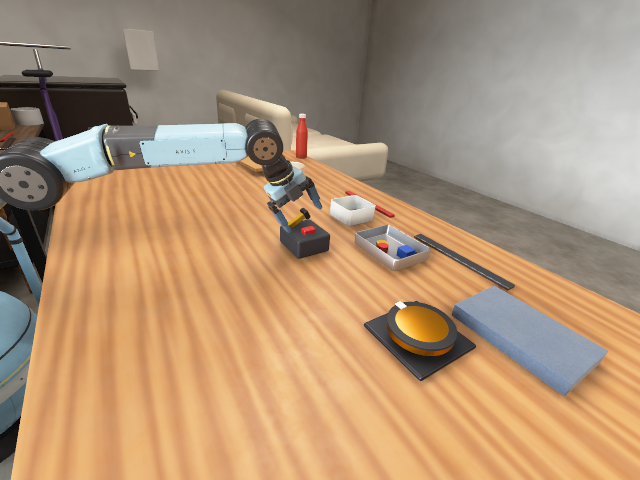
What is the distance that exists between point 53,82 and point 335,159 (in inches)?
97.05

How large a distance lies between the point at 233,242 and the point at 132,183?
2.126 feet

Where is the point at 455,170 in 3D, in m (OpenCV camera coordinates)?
(1.878, -0.963, 4.540)

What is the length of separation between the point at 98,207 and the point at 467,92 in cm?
440.9

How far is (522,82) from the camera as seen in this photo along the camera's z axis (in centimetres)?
360.7

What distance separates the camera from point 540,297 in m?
0.759

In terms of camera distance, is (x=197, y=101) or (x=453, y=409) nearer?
(x=453, y=409)

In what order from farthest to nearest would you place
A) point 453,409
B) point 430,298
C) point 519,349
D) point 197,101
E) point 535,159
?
1. point 197,101
2. point 535,159
3. point 430,298
4. point 519,349
5. point 453,409

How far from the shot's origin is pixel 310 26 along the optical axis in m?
4.813

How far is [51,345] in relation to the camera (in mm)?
558

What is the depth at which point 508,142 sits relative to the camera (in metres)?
3.866

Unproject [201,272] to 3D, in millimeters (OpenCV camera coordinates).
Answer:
(-279, 77, 772)

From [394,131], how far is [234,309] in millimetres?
5232

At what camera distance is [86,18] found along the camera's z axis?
352.3 centimetres

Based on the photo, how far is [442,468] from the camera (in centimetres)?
42.0

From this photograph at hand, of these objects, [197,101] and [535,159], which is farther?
[197,101]

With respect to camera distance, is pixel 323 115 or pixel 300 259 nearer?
pixel 300 259

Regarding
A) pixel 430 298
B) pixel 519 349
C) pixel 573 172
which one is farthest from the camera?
pixel 573 172

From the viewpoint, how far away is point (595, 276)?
263.2 cm

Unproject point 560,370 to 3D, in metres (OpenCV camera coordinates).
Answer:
(0.392, 0.213, 0.534)

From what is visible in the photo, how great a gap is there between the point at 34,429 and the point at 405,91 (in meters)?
5.454

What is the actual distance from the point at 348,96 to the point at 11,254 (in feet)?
16.715

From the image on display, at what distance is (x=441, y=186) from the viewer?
4474 mm
